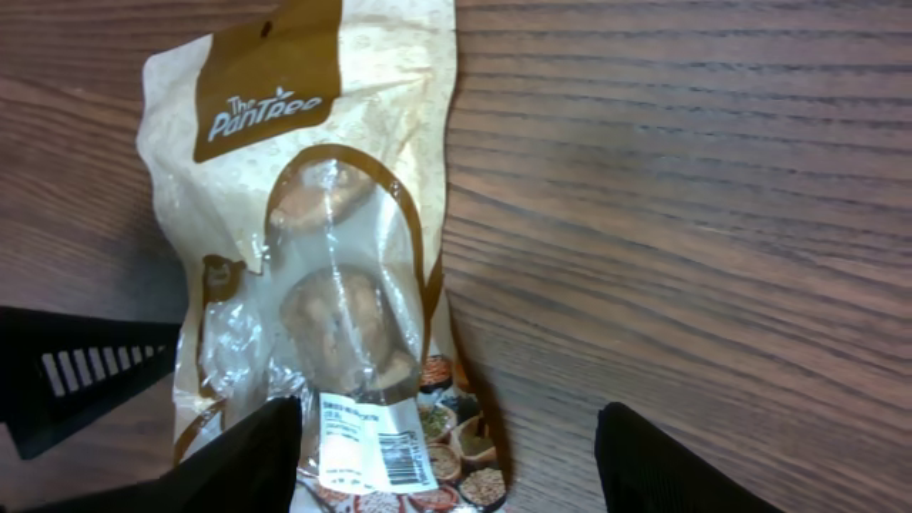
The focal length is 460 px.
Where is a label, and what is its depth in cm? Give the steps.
Location: (375, 460)
Opposite edges: (321, 443), (423, 443)
Span in the image = 423 - 321 = 102 px
Actual span ≈ 4.2 cm
Distance = focal length · actual span / span in the image = 460 · 4.2 / 102 = 18.9 cm
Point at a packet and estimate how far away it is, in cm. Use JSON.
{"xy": [289, 141], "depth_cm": 17.6}
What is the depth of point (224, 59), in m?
0.190
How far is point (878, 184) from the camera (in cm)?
14.4
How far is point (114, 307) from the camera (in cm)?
24.6
